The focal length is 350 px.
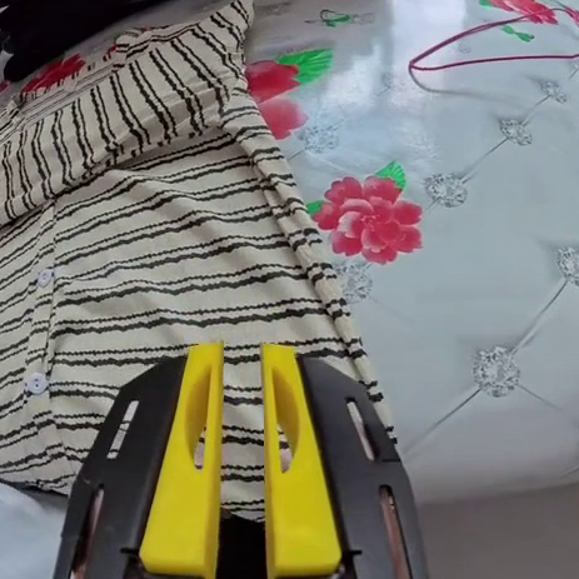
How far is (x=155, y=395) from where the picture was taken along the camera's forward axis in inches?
3.39

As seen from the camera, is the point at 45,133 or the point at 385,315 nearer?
the point at 385,315

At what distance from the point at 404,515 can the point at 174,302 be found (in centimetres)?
22.7

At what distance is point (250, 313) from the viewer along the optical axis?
24.6cm

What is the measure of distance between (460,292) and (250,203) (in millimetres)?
174

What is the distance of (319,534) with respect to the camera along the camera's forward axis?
5.7cm

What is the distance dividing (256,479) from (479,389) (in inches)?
6.30

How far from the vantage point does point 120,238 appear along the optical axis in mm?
291

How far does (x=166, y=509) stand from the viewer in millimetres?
58

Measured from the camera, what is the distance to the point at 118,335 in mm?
251

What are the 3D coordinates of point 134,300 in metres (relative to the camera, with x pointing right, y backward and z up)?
(-0.122, -0.258, -0.006)

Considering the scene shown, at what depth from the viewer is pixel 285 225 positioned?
0.260 metres

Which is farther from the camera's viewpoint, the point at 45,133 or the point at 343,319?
the point at 45,133

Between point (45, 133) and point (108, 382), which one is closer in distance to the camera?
point (108, 382)

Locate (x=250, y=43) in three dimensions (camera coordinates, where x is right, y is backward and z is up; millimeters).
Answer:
(-33, -379, 305)

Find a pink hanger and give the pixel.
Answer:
(524, 44)

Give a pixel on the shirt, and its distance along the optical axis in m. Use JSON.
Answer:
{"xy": [124, 244], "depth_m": 0.288}

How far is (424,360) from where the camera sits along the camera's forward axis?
0.732 feet

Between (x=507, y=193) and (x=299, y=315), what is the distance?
0.676 feet
